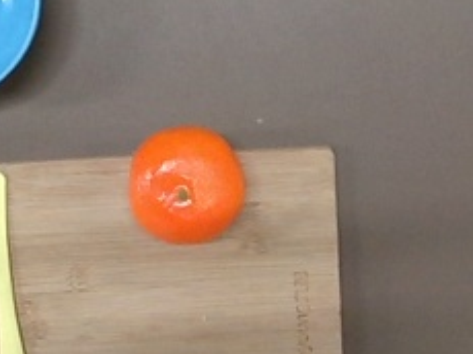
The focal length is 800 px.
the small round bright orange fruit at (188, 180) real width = 70 mm
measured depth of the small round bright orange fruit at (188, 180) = 484 mm
